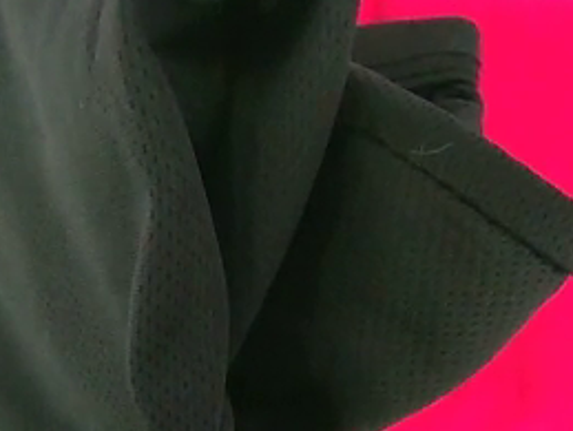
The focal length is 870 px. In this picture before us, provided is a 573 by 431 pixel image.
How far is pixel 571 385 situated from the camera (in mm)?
282

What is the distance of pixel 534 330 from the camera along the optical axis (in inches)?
10.92

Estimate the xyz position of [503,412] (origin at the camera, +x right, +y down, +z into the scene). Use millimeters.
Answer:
(72, 65, 287)

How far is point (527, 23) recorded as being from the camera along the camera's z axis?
0.27m

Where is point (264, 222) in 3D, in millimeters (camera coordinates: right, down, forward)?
(-4, 1, 133)

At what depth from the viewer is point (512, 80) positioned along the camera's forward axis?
0.891ft

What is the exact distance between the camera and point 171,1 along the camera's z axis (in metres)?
0.13

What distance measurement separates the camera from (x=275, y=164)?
5.20 inches

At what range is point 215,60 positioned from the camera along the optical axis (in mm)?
135

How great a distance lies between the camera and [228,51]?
13.5 cm

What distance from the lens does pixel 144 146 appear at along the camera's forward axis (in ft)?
0.41

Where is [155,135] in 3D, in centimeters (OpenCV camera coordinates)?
(-1.9, -1.1, 12.5)
